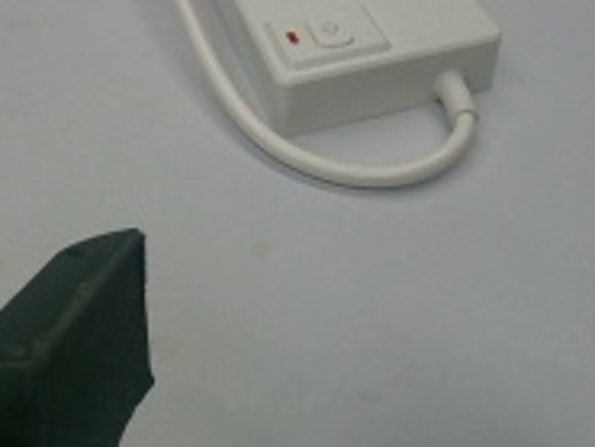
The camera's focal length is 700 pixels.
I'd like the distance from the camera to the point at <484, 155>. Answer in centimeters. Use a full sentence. Relative to the camera, the point at <484, 155> sits at a depth of 24 centimeters.
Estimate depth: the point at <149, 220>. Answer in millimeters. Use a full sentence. Looking through the camera, the point at <149, 220> is about 224 millimeters away.
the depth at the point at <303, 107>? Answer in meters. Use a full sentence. The depth of the point at <303, 107> is 0.24 meters.
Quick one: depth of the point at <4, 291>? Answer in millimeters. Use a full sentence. Looking through the camera, the point at <4, 291> is about 207 millimeters away.
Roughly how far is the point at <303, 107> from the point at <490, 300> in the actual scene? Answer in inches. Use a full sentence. Taking depth into account, the point at <303, 107> and the point at <490, 300> are 4 inches apart.
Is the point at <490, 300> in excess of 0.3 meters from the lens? nope
